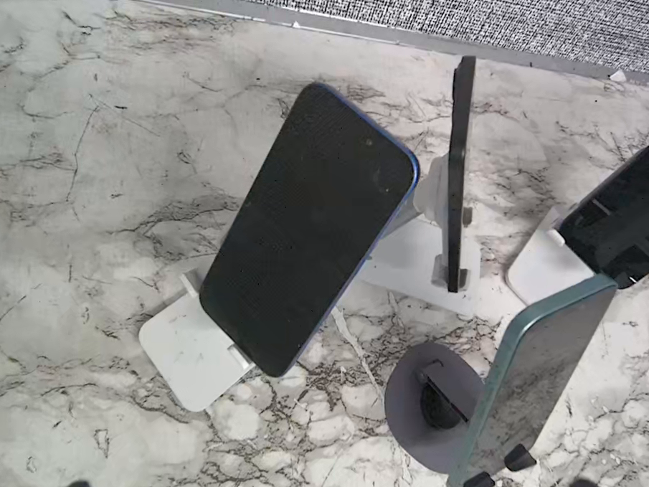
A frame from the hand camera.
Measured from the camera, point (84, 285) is 324mm away.
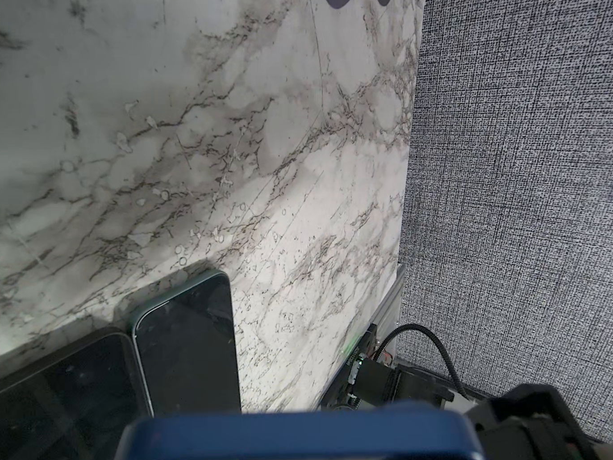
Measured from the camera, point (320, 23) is 271mm away.
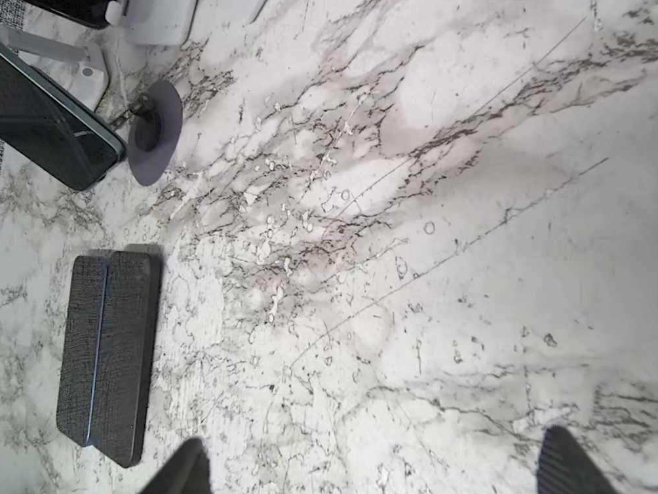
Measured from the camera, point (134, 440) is 334mm away.
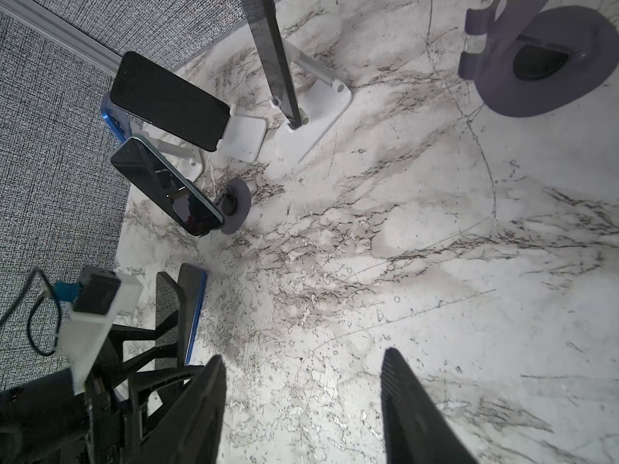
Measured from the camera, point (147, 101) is 326mm away.
